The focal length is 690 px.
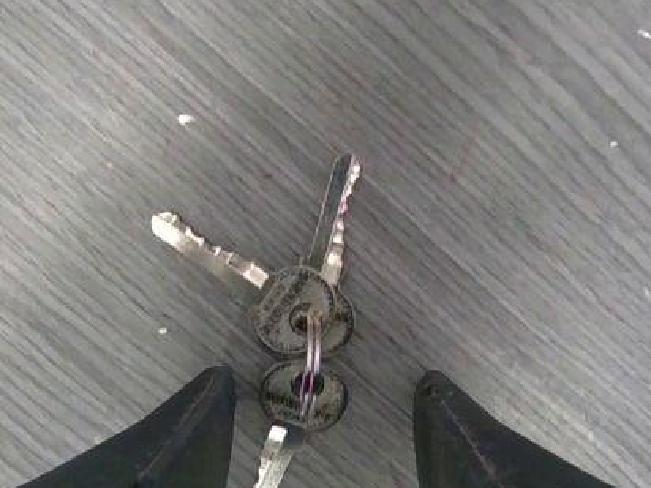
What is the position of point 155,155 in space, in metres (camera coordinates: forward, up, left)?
(0.145, 0.018, 0.035)

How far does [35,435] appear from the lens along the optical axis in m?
0.15

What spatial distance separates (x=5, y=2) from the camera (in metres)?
0.14

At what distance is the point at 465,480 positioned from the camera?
91mm

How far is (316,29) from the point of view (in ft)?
0.46

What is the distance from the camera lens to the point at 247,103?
143 mm

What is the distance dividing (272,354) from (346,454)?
1.12 inches

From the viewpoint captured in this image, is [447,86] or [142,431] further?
[447,86]

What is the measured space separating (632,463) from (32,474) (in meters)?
0.14

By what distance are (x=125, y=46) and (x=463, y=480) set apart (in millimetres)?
106

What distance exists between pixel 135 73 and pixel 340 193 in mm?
48

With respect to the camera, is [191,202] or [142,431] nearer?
[142,431]

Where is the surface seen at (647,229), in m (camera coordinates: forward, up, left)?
(0.143, 0.003, -0.068)

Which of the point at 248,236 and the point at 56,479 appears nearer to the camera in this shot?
the point at 56,479

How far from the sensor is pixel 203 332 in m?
0.15

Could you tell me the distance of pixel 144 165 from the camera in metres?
0.14

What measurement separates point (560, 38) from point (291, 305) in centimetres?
7.7

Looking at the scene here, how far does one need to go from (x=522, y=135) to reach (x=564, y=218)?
0.065ft

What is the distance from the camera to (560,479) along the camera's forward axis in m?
0.08

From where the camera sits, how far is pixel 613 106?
0.14 meters

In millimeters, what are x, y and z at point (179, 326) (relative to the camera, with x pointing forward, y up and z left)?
(149, -18, 32)
